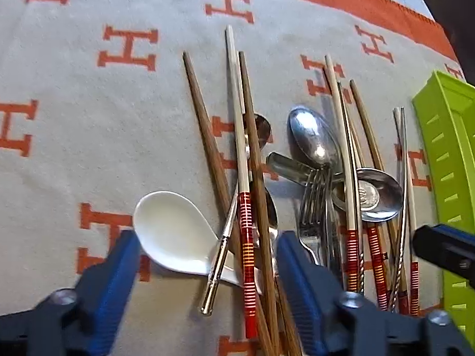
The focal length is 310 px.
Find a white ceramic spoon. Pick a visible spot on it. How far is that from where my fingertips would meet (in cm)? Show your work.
Where the fingertips would meet: pixel (202, 241), depth: about 13.1 cm
White ceramic spoon: pixel (175, 236), depth: about 17.8 cm
Ahead = object depth - fingertip depth = 17.8 - 13.1 = 4.7 cm
Right of the fingertips: about -1.6 cm
Down from the fingertips: about 0.9 cm
Total distance = sqrt(ahead^2 + right^2 + down^2) = sqrt(4.7^2 + (-1.6)^2 + 0.9^2) = 5.0 cm
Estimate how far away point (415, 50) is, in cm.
32.2
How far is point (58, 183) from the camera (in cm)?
18.9
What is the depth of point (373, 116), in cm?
26.0
